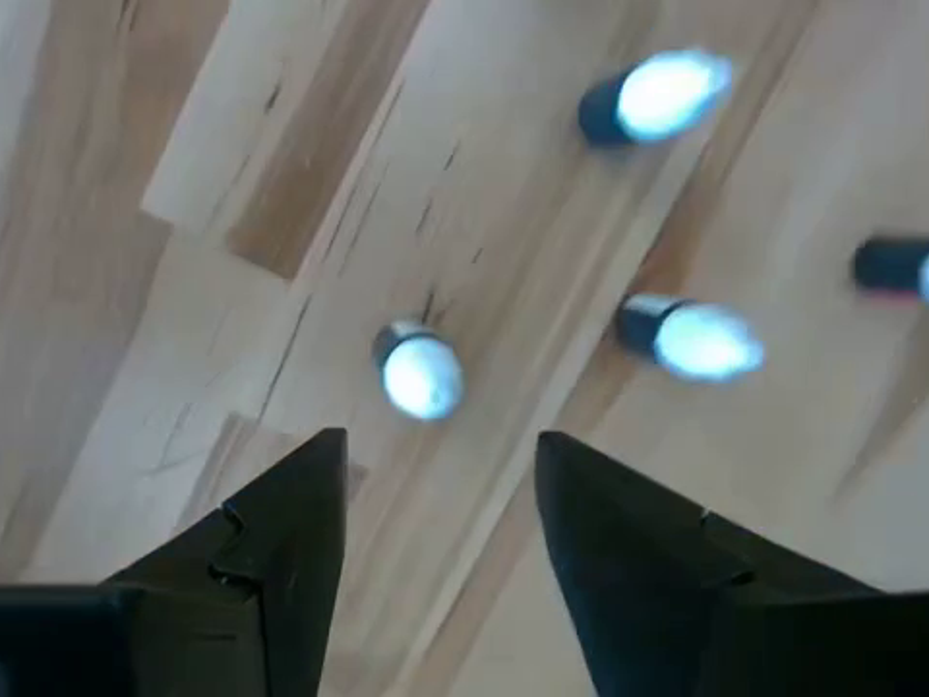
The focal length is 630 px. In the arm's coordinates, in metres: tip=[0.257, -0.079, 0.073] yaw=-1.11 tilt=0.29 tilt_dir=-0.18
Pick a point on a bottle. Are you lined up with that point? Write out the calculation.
Bottle: at (415, 357)
Spot straight below the gripper: (410, 417)
Error right in the image ~ 0.001 m
Error up in the image ~ 0.014 m
Image right, in the arm's axes = (cos(yaw), sin(yaw)) = (cos(-1.11), sin(-1.11)) = (0.445, -0.896)
Image up, in the arm's axes = (-sin(yaw), cos(yaw)) = (0.896, 0.445)
Move = error right * image right + error up * image up = 0.001 * (0.445, -0.896) + 0.014 * (0.896, 0.445) = (0.013, 0.005) m
New position = tip + move = (0.257, -0.079) + (0.013, 0.005) = (0.270, -0.074) m
Distance to move = sqrt(0.013**2 + 0.005**2) = 0.014 m
Lined up (within 0.02 m)? 0.014 < 0.02, so yes
